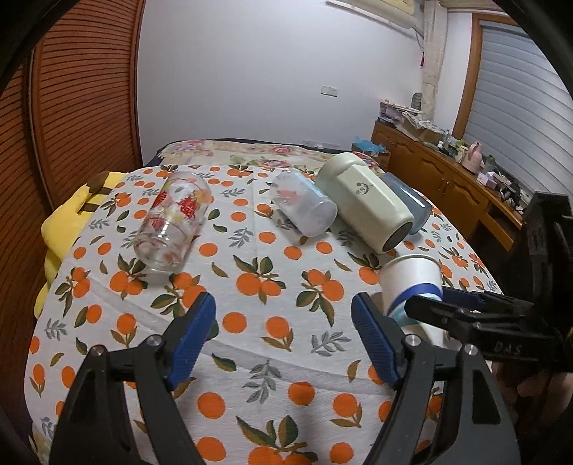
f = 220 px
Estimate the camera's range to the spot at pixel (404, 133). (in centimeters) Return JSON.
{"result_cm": 161.5}
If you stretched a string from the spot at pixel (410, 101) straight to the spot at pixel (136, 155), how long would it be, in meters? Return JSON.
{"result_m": 2.668}
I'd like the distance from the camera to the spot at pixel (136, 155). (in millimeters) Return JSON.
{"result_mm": 976}
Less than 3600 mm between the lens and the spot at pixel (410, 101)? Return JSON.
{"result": true}
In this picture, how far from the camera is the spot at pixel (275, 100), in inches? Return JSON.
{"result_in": 69.6}
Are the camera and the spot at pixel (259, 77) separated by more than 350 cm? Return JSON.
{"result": false}
